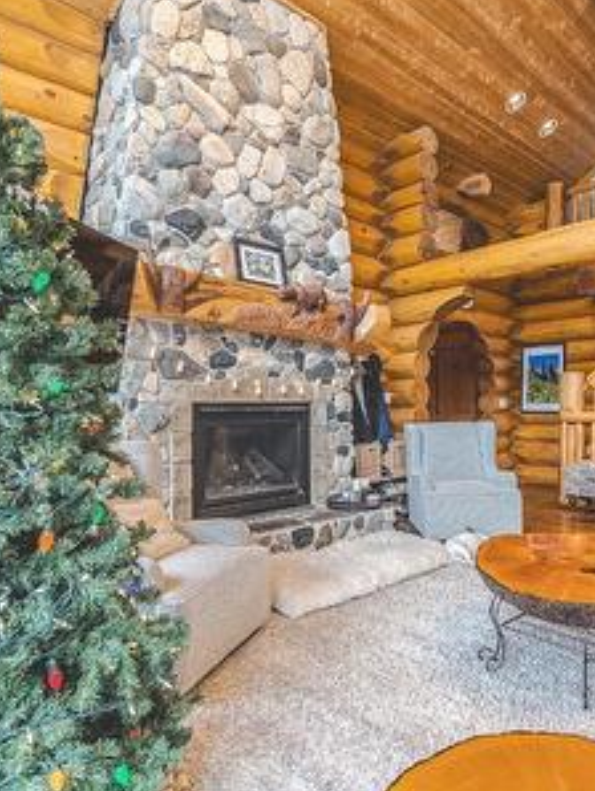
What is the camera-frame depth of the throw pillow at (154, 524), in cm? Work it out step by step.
Opposite edges: (120, 497), (163, 558)
Real size parallel to the image plane ≈ 32.6 cm
Size in pixels = sqrt((163 - 120)^2 + (558 - 497)^2) = 75 px
Focal length ≈ 570 px
Distance from the camera = focal length * real size / size in pixels = 570 * 32.6 / 75 = 247.8 cm
